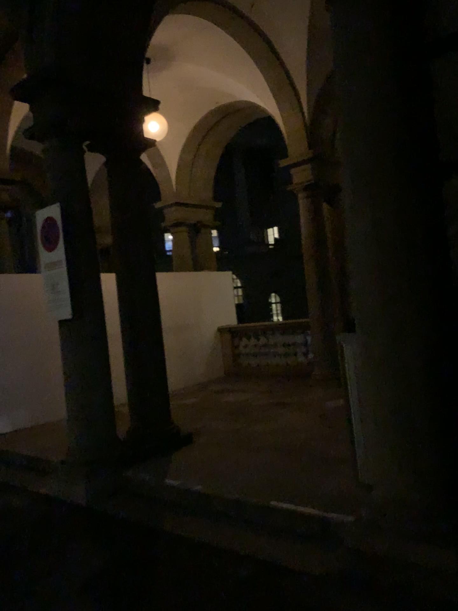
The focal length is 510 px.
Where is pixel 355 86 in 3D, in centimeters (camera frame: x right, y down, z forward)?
(65, -109, 261)

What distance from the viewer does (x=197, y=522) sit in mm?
3551

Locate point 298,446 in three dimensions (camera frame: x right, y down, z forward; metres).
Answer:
(0.62, 1.29, 4.48)

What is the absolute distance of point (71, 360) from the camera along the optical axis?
451cm

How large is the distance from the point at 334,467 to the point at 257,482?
60cm

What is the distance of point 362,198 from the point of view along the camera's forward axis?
2596 millimetres

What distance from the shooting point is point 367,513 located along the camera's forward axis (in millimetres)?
2635

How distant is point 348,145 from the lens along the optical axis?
2676 millimetres

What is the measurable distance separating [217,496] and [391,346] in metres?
1.91

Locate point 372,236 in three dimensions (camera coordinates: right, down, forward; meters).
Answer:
(0.73, -0.32, 2.57)

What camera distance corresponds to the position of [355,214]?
8.60ft

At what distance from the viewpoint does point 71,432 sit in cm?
449

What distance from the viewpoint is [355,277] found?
2631 mm

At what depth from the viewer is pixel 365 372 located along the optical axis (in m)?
2.66
